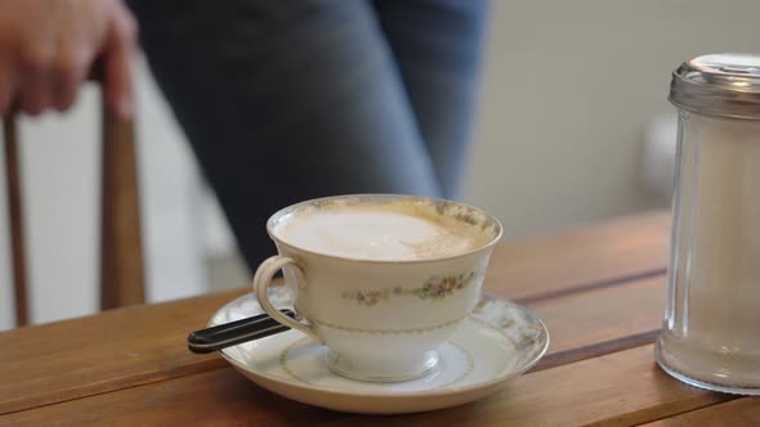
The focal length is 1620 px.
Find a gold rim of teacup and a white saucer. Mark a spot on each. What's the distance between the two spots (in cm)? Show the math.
Gold rim of teacup: at (385, 198), depth ≈ 72.1 cm
White saucer: at (451, 386), depth ≈ 66.3 cm
Offset in the image plane ≈ 8.2 cm
Depth offset = 72.1 - 66.3 = 5.8 cm
Total distance = sqrt(offset in the image plane^2 + depth offset^2) = sqrt(8.2^2 + 5.8^2) = 10.0 cm
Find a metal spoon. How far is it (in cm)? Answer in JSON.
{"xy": [235, 332], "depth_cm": 69.6}
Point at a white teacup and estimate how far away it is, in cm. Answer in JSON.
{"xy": [380, 277], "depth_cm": 64.1}
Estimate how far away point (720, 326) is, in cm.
69.7
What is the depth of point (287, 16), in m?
1.01
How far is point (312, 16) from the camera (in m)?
1.01
